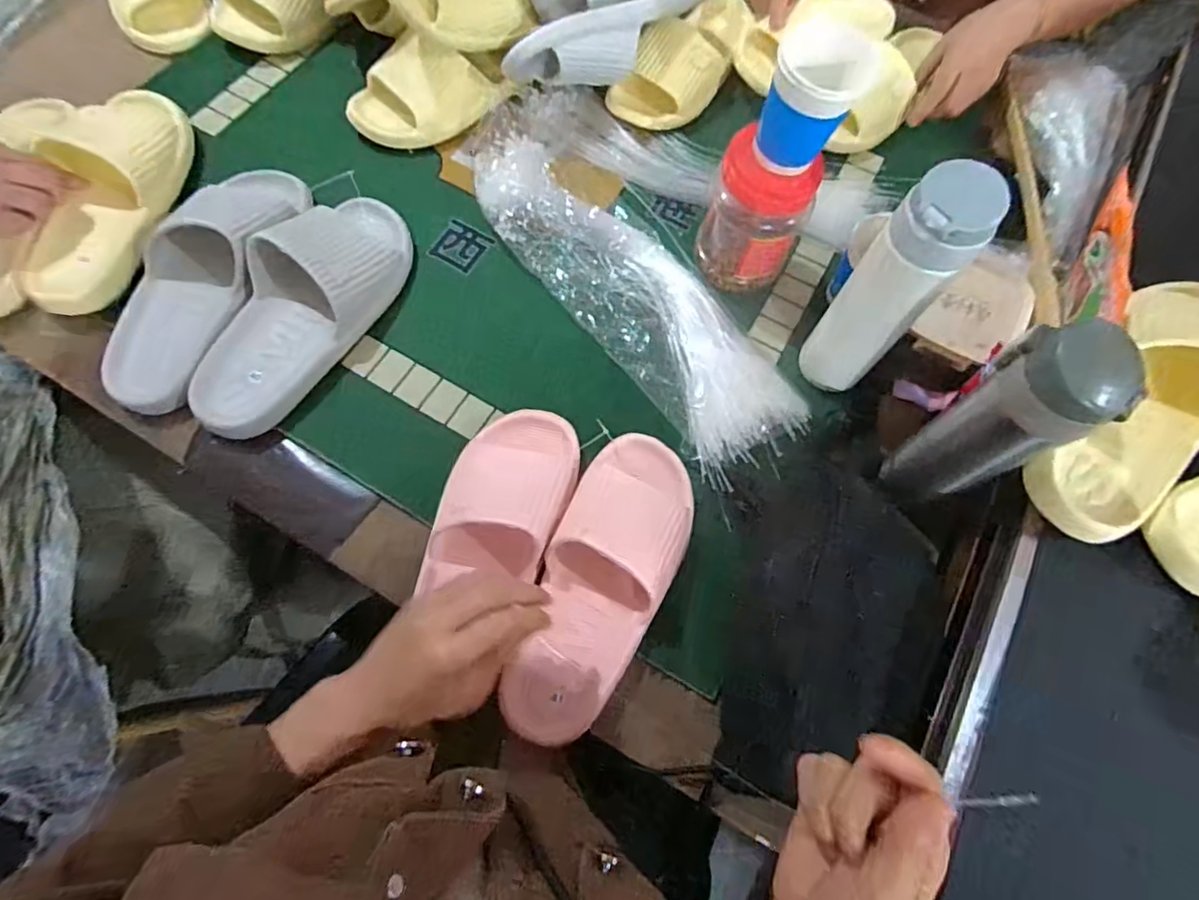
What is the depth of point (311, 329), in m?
0.505
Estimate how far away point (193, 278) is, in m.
0.514
